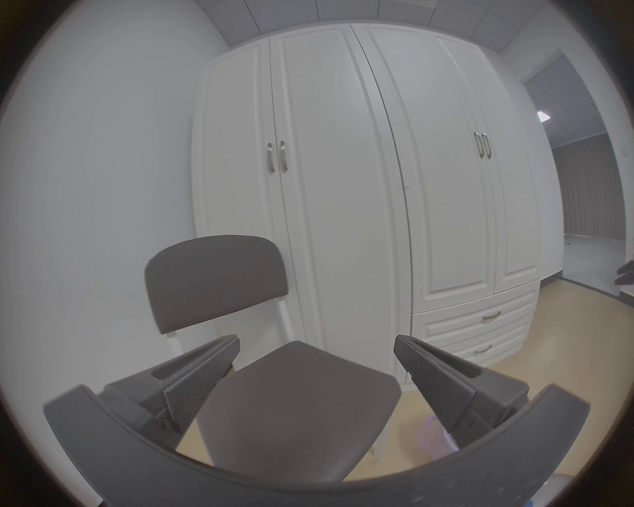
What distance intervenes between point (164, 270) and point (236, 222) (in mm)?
321

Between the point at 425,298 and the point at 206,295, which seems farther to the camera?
the point at 425,298

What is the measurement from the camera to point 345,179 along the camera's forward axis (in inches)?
20.46

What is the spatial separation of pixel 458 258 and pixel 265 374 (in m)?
0.72

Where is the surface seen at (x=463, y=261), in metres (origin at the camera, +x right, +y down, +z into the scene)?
(0.533, 0.025, 0.505)

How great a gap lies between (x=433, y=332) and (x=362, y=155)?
702 mm

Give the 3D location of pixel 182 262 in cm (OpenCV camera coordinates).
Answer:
(-31.6, 2.0, 33.9)

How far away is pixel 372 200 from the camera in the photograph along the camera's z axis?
0.52 m

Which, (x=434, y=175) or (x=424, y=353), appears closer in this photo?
(x=424, y=353)

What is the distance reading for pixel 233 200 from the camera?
0.57 metres

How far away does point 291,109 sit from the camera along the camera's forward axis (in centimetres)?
50.3

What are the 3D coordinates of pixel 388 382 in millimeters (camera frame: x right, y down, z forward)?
(158, 282, 303)

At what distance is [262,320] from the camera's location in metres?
0.63

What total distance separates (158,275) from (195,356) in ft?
1.26

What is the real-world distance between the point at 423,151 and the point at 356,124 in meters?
0.25

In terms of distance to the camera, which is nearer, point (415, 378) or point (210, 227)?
point (415, 378)

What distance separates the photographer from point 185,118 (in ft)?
2.27

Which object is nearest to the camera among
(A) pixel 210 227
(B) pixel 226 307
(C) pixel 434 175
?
(B) pixel 226 307

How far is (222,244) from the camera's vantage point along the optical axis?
16.35 inches

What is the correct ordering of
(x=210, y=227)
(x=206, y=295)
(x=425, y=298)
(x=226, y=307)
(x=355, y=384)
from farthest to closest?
1. (x=210, y=227)
2. (x=425, y=298)
3. (x=226, y=307)
4. (x=206, y=295)
5. (x=355, y=384)

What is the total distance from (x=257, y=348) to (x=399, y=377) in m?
0.62

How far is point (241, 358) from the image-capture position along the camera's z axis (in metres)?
0.68

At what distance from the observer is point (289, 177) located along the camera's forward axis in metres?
0.54
